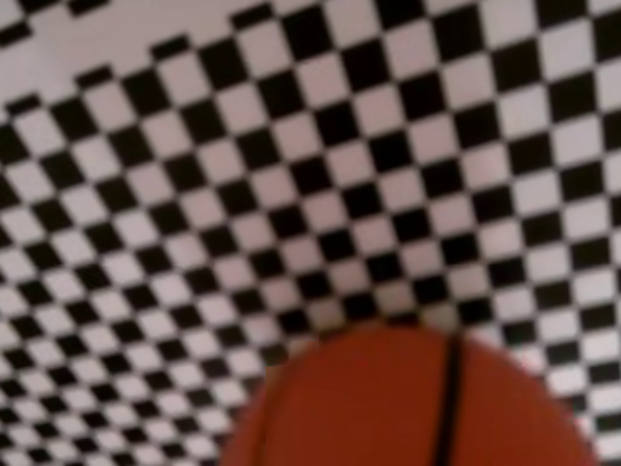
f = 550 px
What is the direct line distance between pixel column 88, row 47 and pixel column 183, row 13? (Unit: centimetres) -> Approximately 1.5 cm.
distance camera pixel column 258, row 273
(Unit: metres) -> I'd say 0.096 m.
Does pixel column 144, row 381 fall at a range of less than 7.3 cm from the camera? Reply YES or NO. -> NO.
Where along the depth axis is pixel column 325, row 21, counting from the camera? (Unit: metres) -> 0.075 m or so.
